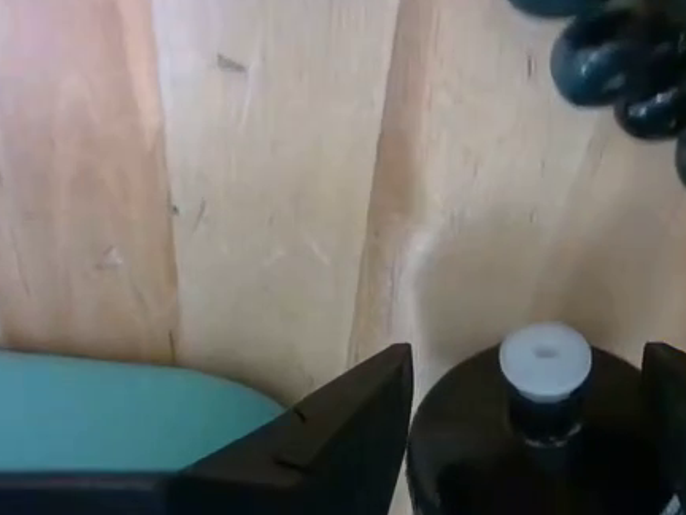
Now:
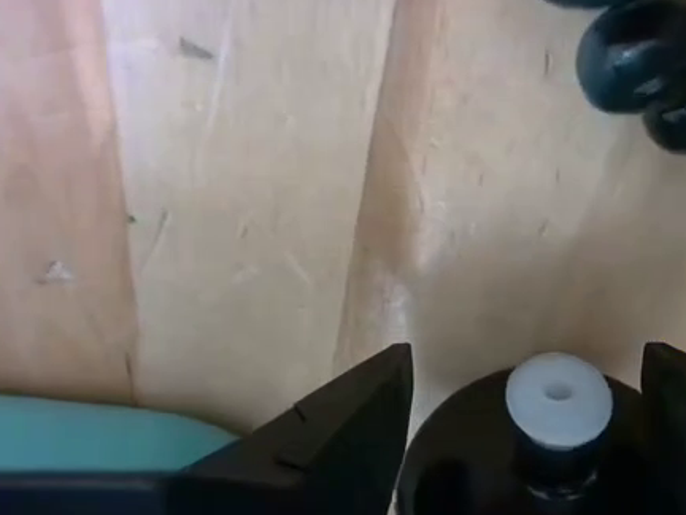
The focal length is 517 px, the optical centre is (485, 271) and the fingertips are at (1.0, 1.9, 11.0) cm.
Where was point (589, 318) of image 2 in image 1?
[580, 292]
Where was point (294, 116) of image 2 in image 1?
[313, 118]
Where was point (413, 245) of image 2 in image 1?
[418, 227]
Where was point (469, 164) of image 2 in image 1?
[464, 155]
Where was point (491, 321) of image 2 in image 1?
[490, 295]
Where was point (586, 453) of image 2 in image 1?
[570, 404]
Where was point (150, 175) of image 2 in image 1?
[191, 172]
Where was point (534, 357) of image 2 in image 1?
[528, 326]
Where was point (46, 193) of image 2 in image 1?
[106, 188]
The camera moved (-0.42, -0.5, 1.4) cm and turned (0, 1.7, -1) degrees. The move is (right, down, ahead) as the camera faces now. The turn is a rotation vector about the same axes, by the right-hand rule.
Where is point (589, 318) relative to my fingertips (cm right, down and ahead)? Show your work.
In image 1: (580, 292)
Lens distortion: small
Without the rotation = (580, 292) rotated by (0, -1.7, 1) degrees = (564, 293)
Disparity in x = 564 − 589 = -25 px
Pixels from centre = 564 − 485 = 79 px
Depth = (focal length × move right − pixels from centre × move ahead) / disparity = (517 × (-0.42) − 79 × 1.4) / (-25) = (-217.14 − 110.6) / (-25) = -327.74 / (-25) = 13.1 cm
Right of the camera = (x − centre x) × depth / focal length = (589 − 485) × 13.1 / 517 = 2.6 cm
Down from the camera = (y − centre y) × depth / focal length = (318 − 271) × 13.1 / 517 = 1.2 cm
From the fingertips = (right, down, depth) − fingertips = (2.6, 1.2, 13.1) − (1.0, 1.9, 11.0) = (1.6, -0.7, 2.1) cm
Would closing now pinch that exact spot? no
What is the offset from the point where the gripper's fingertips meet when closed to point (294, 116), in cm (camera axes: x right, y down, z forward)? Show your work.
In image 1: (313, 118)
Lens distortion: small
Without the rotation = (313, 118) rotated by (0, -1.7, 1) degrees = (299, 113)
Disparity in x = 299 − 294 = 5 px, too small to triangulate
Depth ≈ 9.0 cm
Right of the camera = (x − centre x) × depth / focal length = (294 − 485) × 9.0 / 517 = -3.3 cm
Down from the camera = (y − centre y) × depth / focal length = (116 − 271) × 9.0 / 517 = -2.7 cm
From the fingertips = (right, down, depth) − fingertips = (-3.3, -2.7, 9.0) − (1.0, 1.9, 11.0) = (-4.3, -4.6, -2.0) cm
Would closing now pinch that exact spot? no
